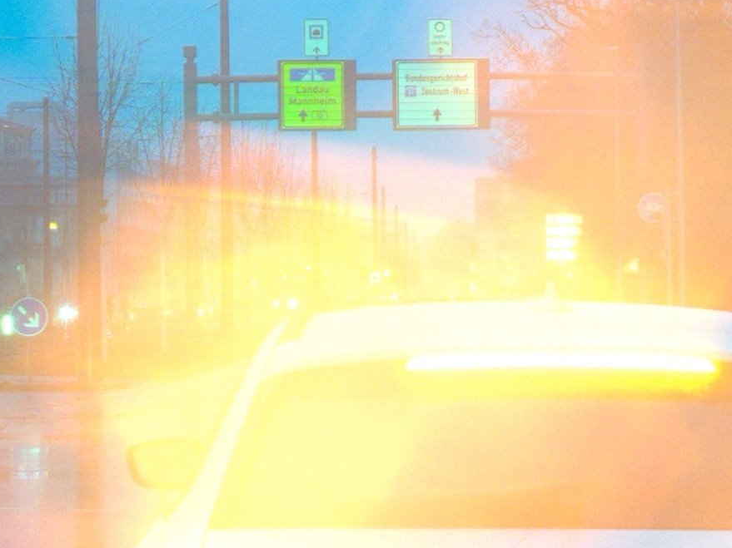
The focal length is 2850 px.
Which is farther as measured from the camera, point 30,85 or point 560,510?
point 30,85

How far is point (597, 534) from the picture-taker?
4.85m

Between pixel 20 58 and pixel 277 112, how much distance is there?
67.9 feet

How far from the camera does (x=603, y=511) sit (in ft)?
16.0

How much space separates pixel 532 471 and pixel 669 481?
237mm

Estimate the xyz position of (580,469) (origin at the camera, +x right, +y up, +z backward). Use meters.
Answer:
(0.37, -0.33, -4.87)

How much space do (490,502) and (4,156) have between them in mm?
40451

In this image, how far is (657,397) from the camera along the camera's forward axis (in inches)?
192

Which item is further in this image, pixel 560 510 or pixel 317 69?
pixel 317 69

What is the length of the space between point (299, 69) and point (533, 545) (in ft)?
212

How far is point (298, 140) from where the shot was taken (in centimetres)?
6945

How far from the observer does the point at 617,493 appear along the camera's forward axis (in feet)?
16.0

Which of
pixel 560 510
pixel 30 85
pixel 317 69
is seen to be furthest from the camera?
pixel 317 69

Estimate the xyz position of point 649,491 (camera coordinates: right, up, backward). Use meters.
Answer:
(0.49, -0.37, -4.88)

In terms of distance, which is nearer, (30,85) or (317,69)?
(30,85)

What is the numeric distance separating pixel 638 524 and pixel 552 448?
20cm

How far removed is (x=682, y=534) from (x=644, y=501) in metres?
0.09

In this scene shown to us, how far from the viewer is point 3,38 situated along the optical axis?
44.8 m

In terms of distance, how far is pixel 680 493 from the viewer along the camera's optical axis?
16.0 feet

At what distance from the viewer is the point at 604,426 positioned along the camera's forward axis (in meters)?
4.87

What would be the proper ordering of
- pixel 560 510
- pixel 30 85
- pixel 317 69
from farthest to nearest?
1. pixel 317 69
2. pixel 30 85
3. pixel 560 510

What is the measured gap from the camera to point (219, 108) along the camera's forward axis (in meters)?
69.6

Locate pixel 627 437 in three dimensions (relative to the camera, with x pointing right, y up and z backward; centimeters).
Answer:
(45, -28, -488)
